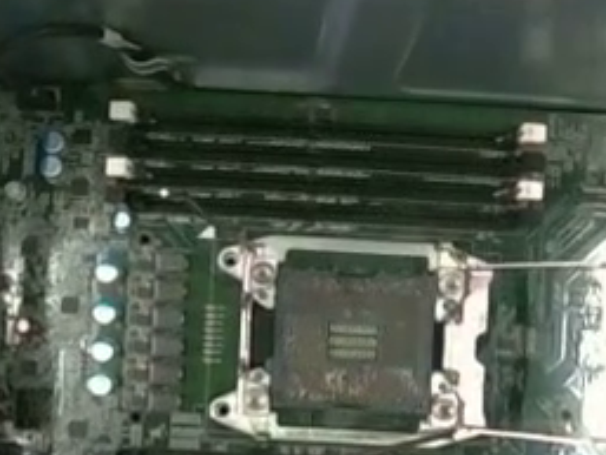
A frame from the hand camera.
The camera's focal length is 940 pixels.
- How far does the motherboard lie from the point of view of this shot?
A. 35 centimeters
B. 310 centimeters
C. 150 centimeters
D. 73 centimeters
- A
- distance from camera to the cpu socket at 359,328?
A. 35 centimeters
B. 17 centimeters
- A
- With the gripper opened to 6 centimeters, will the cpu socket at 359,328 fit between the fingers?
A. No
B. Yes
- A
